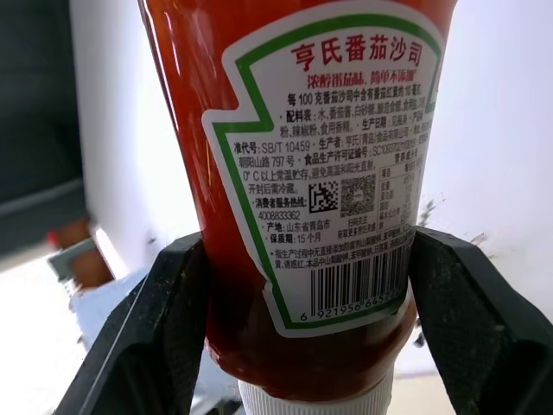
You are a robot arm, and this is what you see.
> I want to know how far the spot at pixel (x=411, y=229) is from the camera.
around 7.8 cm
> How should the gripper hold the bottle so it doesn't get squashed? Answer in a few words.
Firmly but gently, without squeezing hard
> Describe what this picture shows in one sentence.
A black gripper holds an upside-down-style bottle of red ketchup with its white cap at the bottom and a label printed in Chinese facing the camera.
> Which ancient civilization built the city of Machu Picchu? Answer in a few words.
The Inca civilization
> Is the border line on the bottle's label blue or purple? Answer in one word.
Green
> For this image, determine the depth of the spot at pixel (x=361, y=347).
around 8.1 cm
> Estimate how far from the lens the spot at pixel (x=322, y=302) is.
around 7.2 cm
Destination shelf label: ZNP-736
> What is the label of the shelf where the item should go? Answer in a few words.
Shelf label ZNP-736
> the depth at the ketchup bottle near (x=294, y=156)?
around 6.0 cm
